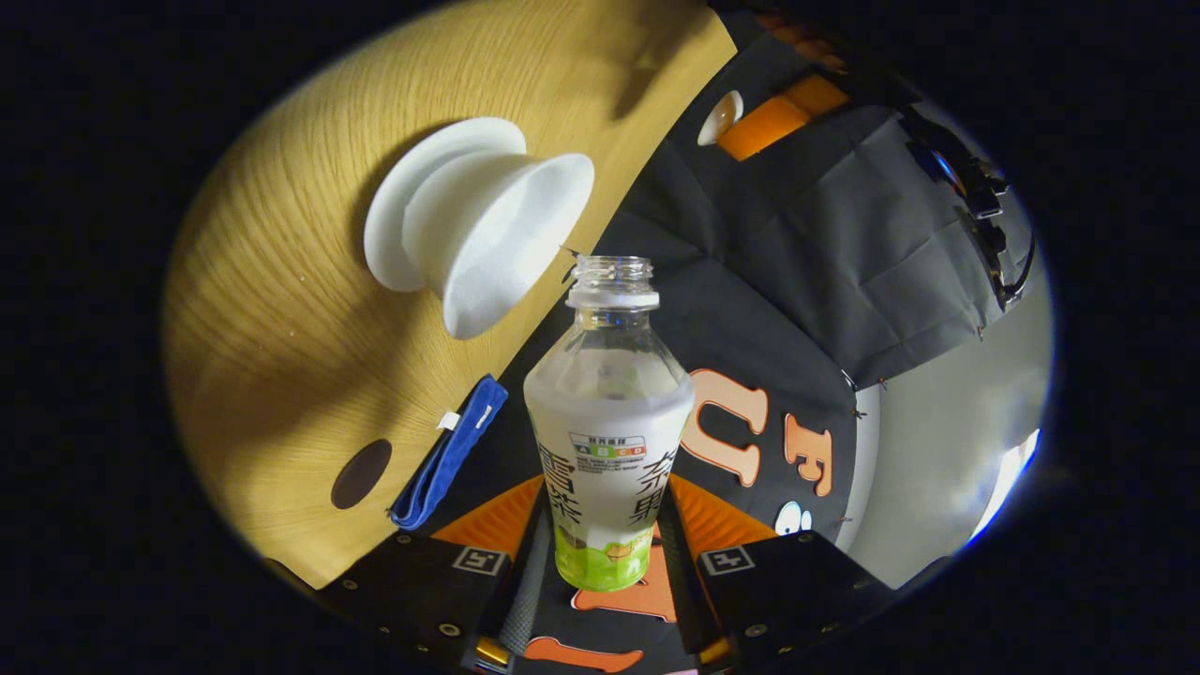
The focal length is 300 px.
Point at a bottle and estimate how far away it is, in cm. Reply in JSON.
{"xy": [609, 422], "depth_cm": 7.8}
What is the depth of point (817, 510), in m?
0.732
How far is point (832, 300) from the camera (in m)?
0.882
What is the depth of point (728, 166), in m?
0.755
